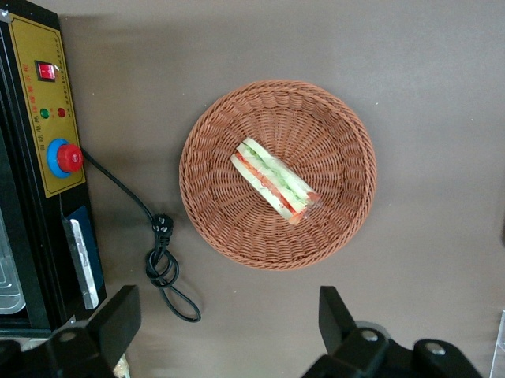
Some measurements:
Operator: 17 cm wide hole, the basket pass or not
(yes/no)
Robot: no
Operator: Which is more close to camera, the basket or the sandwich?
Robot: I'd say the sandwich.
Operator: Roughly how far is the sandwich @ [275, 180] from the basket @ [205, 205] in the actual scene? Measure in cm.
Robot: 14 cm or so.
